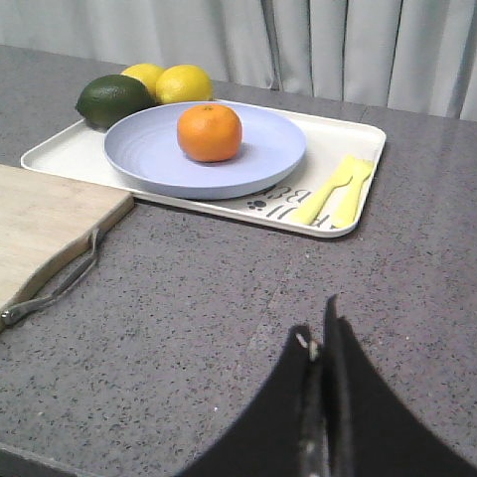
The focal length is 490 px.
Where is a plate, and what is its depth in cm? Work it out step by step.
Pixel: (141, 148)
Endpoints: (106, 155), (305, 145)
Size in the image = √((305 − 106)² + (155 − 145)²) = 199 px
True size ≈ 21.8 cm
Depth = focal length × true size ÷ size in the image = 490 × 21.8 ÷ 199 = 53.7 cm
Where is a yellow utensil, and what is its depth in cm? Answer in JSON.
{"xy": [305, 214], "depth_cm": 49.1}
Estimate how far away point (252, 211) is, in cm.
49.7
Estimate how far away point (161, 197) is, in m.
0.488
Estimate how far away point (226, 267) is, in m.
0.425
